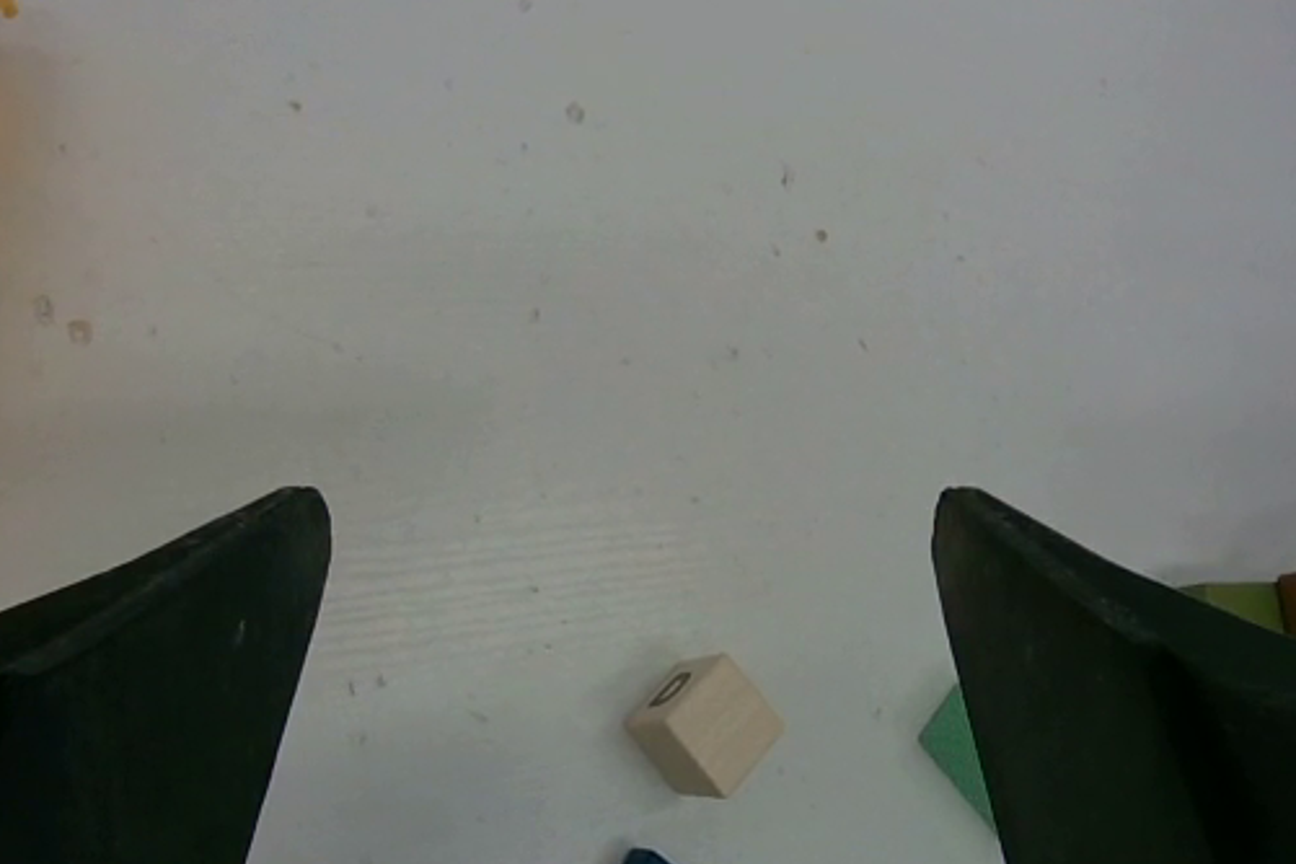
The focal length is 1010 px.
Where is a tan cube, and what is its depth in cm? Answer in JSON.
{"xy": [707, 723], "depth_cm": 29.2}
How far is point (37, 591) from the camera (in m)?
0.26
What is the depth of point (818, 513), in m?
0.37
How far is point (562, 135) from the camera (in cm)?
36.7
